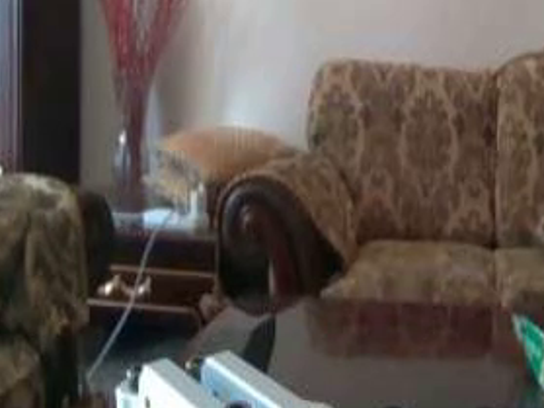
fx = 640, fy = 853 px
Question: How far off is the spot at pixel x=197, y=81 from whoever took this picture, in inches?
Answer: 115.2 in.

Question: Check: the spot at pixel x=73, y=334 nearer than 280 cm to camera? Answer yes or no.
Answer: Yes.

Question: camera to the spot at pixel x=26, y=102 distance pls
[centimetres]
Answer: 276.9 cm.

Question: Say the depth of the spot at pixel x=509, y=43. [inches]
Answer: 99.5 in.

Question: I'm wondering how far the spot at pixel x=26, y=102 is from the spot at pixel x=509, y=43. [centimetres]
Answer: 199.6 cm.

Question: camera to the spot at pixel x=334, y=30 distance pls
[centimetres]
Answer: 273.2 cm.

